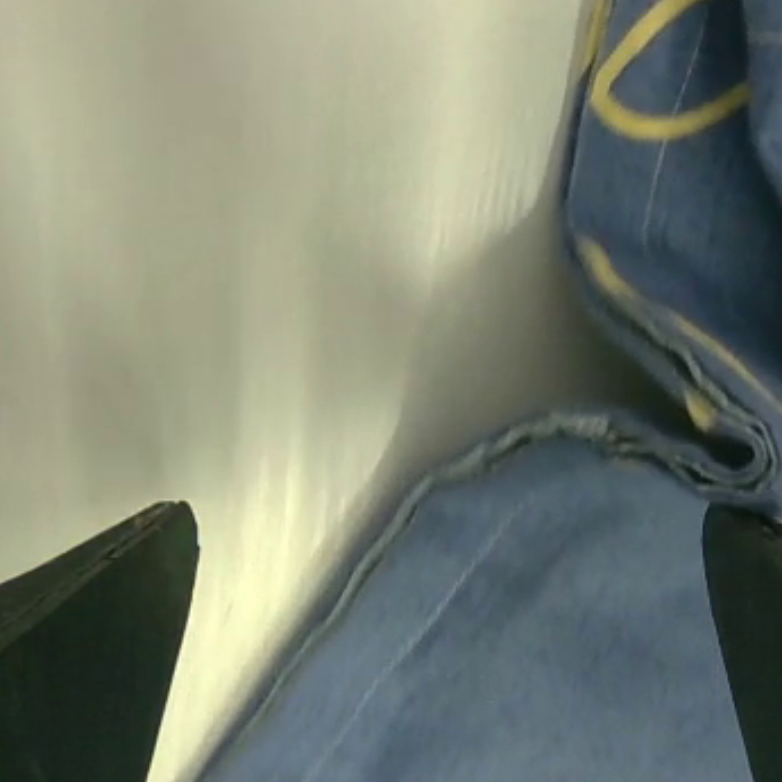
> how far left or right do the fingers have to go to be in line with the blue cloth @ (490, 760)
Right: 0.011 m.
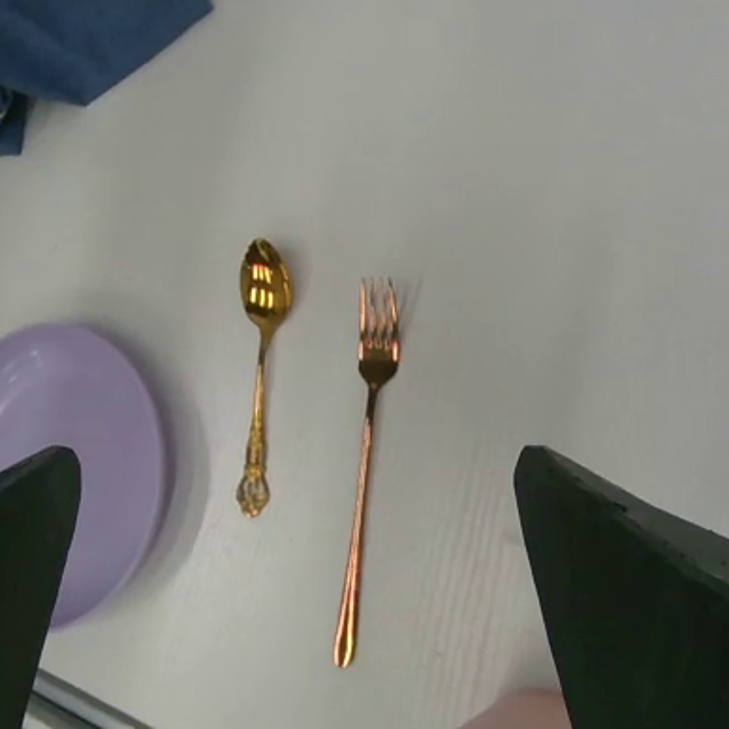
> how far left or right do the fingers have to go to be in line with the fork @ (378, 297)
Right: 0.042 m.
